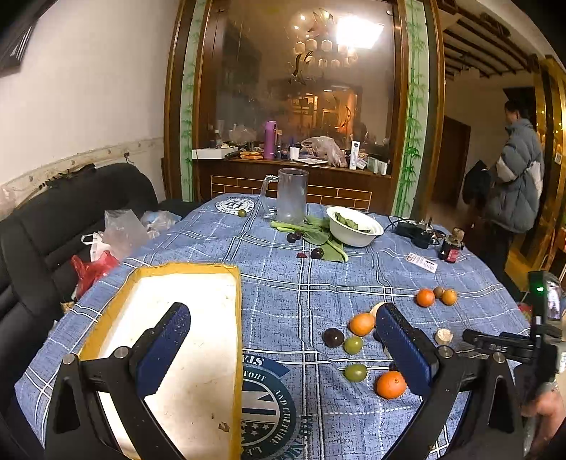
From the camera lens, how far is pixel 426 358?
5.8 centimetres

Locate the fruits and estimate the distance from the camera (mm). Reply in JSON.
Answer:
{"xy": [356, 342], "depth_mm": 241}

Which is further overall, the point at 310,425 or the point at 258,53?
the point at 258,53

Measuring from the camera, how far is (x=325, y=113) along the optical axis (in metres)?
1.19

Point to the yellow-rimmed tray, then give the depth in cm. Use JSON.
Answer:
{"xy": [198, 285], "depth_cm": 32.7}

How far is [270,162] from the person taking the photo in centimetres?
118.9

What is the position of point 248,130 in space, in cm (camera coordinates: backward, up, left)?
(-134.8, 66.4, 23.1)

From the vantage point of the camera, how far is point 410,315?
1.006 feet

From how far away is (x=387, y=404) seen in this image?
0.549 ft

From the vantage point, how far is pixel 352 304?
0.33 meters

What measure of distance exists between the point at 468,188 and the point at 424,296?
335.2cm

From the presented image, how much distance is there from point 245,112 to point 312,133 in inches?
18.20

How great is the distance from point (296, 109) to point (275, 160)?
0.38 m

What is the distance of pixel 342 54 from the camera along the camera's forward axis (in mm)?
998

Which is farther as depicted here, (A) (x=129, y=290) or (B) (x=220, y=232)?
(B) (x=220, y=232)

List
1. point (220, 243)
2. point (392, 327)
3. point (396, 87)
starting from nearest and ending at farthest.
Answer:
point (392, 327), point (220, 243), point (396, 87)

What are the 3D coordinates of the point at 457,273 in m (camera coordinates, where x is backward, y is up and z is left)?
(-0.418, -0.104, -0.440)

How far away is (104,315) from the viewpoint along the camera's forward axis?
208 millimetres

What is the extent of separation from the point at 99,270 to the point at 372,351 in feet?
2.60
